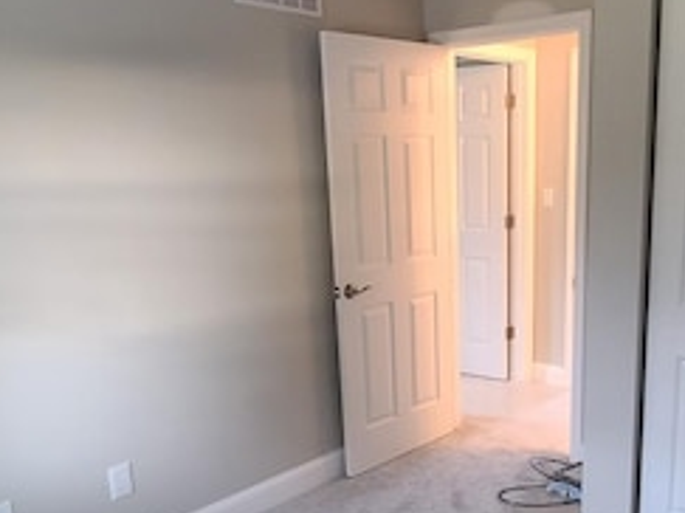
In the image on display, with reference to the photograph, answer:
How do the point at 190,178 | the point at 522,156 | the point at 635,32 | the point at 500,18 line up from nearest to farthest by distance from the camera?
1. the point at 635,32
2. the point at 190,178
3. the point at 500,18
4. the point at 522,156

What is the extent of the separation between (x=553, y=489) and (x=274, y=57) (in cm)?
221

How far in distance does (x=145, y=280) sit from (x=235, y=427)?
74cm

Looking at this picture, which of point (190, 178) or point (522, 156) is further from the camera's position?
point (522, 156)

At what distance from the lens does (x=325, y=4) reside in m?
3.31

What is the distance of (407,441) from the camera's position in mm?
3722

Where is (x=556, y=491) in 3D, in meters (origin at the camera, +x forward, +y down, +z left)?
(3.17, 1.06, -0.97)

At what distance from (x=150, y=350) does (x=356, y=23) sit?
1699 millimetres

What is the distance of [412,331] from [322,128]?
1079 millimetres

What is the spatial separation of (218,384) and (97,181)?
0.91m

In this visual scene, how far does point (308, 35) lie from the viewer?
10.7 feet

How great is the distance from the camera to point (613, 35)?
239cm

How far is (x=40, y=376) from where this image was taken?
256cm

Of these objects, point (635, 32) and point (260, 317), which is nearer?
point (635, 32)

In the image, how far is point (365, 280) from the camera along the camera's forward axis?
3.46 metres

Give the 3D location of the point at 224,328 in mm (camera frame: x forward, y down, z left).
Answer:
(3045, 300, 459)

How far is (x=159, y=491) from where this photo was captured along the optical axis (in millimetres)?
2865

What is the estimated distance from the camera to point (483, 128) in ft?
15.4

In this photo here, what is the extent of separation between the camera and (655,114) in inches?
92.6

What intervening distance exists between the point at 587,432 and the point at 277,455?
138 centimetres

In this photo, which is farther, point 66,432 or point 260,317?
point 260,317

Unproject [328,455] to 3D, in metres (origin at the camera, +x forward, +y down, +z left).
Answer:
(3.46, 0.95, 0.06)

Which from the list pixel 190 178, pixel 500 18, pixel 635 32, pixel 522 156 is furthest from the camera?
pixel 522 156
